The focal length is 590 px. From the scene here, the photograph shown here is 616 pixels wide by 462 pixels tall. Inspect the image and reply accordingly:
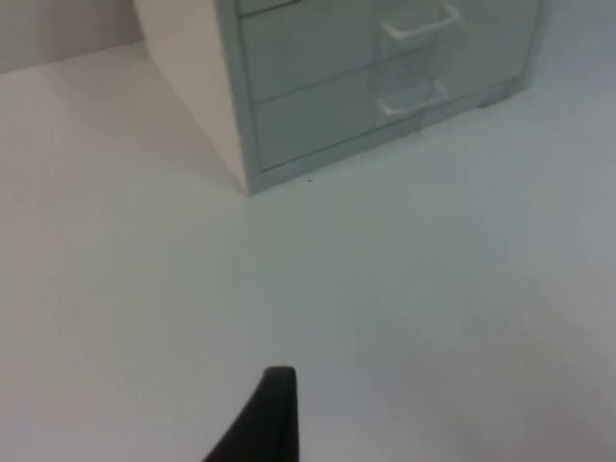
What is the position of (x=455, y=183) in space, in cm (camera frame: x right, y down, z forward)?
(13.6, -5.5, 56.1)

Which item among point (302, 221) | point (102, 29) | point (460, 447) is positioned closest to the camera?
point (460, 447)

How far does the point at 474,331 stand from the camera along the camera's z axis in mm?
454

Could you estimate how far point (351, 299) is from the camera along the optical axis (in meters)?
0.472

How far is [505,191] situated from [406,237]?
114 mm

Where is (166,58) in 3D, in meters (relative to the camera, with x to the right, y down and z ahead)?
(-0.150, -0.190, 0.615)

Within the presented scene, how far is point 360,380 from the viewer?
0.426 metres

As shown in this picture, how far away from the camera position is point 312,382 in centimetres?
42.4

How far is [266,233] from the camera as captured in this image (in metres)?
0.519

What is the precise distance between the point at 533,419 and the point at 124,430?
0.912ft

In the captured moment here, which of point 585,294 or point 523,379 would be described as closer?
point 523,379

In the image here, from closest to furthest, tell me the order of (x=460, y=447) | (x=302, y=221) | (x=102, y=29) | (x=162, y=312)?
(x=460, y=447) → (x=162, y=312) → (x=302, y=221) → (x=102, y=29)

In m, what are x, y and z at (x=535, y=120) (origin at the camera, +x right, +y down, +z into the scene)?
(0.234, -0.126, 0.622)

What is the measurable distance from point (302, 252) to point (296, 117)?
0.117m

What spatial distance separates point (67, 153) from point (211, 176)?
0.147 metres

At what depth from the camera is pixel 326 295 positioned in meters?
0.475

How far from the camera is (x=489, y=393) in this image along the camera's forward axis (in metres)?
0.421

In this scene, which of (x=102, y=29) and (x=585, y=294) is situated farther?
(x=102, y=29)

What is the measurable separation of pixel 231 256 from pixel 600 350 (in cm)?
29.7

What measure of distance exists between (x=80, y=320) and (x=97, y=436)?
0.099m

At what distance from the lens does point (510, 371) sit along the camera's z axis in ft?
1.418

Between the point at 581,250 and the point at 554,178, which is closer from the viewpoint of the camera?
the point at 581,250

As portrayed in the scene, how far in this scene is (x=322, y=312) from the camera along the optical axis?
46.4 cm
